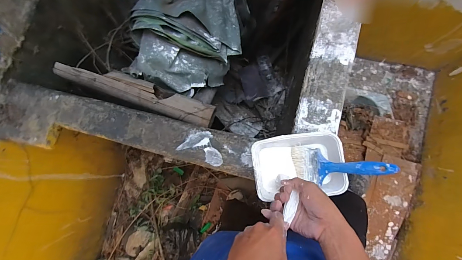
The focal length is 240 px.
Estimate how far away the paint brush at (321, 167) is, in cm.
46.1
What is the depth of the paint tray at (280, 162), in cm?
49.9
